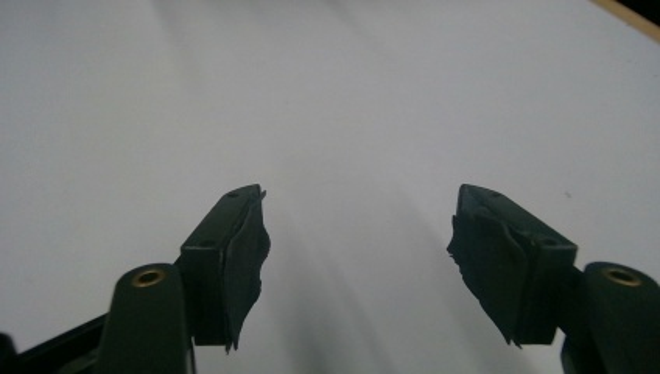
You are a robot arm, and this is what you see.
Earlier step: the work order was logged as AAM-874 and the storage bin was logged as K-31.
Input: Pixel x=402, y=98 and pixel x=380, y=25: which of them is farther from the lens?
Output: pixel x=380, y=25
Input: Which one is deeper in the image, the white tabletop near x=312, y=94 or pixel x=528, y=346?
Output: the white tabletop near x=312, y=94
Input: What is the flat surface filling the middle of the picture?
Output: A white tabletop
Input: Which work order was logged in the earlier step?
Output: The work order logged was AAM-874.
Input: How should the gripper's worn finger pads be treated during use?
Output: Close them gently and avoid scraping them, since their edges are already ragged.
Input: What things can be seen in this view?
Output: A pair of dark gripper fingers with ragged pads, a pale surface, and a strip of tan edge in the top right corner.
